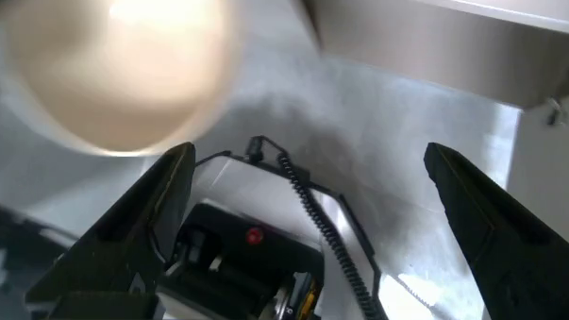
**Question:** Compute the depth of the spot at pixel <41, 266> in camera coordinates. Answer in cm. Digits only.
**Answer:** 41.9

**Question:** Determine whether the spot at pixel <329, 158> is located at a distance greater than 40 cm from the camera. (Y/N)
**Answer:** Y

**Question:** How far off is the spot at pixel <216, 136> from whoever took this picture? Answer in cm. Digits only.
**Answer:** 84.4

**Question:** Tell me: the spot at pixel <313, 4> or the spot at pixel <309, 104>, which is nearer the camera?
**Answer:** spot at pixel <313, 4>

